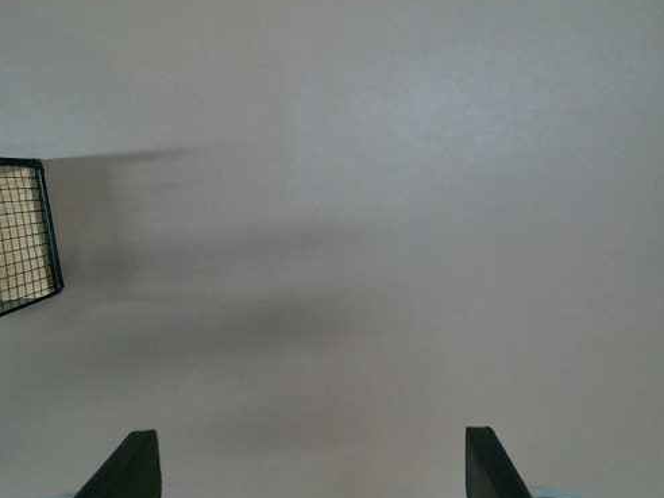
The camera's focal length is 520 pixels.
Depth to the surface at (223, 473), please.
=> 65.7 cm.
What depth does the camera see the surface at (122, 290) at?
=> 63.0 cm.
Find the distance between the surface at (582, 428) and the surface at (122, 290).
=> 57.2 cm.
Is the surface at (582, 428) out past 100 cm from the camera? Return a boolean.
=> False
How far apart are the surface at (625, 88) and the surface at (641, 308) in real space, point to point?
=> 24.6 cm.
